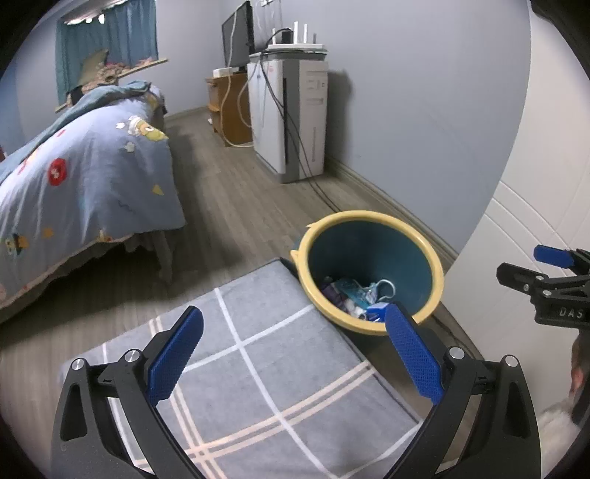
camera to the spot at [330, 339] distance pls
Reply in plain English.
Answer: The spot at [330, 339] lies at roughly 29.8 cm from the camera.
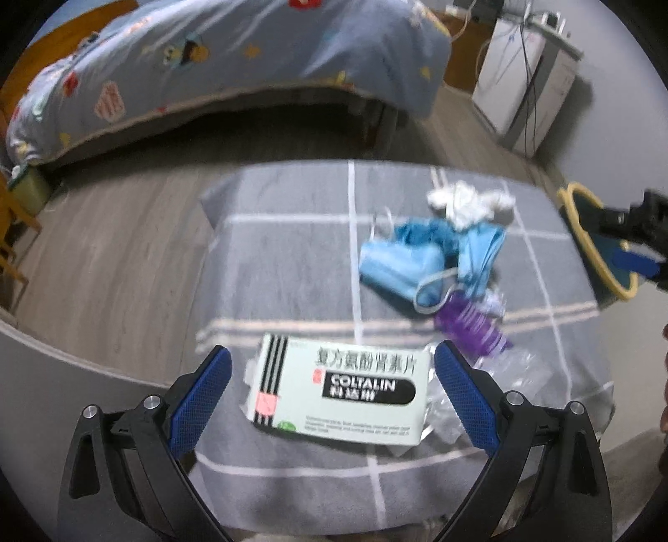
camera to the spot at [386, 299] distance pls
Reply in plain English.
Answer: The spot at [386, 299] lies at roughly 23.6 cm from the camera.
